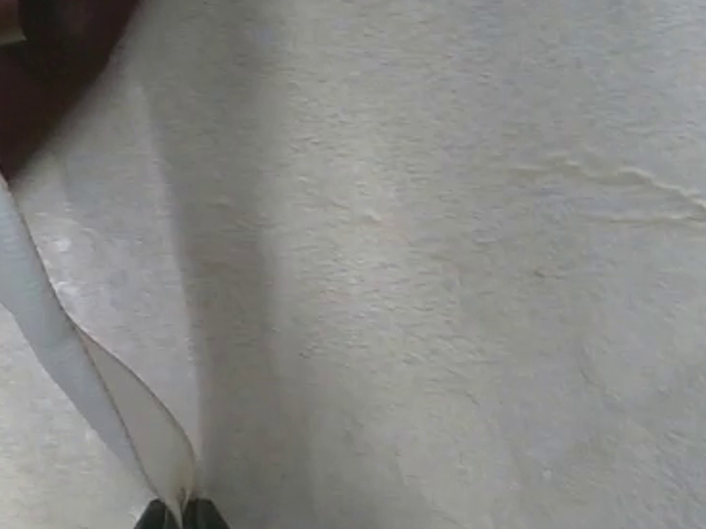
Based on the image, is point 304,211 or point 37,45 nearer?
point 37,45

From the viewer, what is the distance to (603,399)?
0.469 ft

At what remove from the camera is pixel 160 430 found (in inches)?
5.69

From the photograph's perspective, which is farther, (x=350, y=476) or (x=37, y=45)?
(x=350, y=476)

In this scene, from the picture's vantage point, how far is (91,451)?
0.147m

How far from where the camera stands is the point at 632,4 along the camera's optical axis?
133 millimetres

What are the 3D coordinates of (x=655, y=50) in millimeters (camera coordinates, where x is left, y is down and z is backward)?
(-43, -31, -134)

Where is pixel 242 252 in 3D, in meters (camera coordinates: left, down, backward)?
(0.019, -0.002, -0.141)

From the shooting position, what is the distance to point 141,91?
137 mm

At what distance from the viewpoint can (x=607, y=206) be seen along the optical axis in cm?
13.8

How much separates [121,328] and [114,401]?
0.013 metres

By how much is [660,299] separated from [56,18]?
4.00 inches

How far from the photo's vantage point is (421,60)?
0.443ft

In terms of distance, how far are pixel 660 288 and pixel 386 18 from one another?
0.060 metres

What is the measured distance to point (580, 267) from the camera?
140mm

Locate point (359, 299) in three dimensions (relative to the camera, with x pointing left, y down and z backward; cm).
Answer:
(-0.1, 0.6, -14.1)

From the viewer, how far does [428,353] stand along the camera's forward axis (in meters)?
0.143

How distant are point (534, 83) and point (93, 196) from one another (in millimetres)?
73

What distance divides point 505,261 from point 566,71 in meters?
0.030
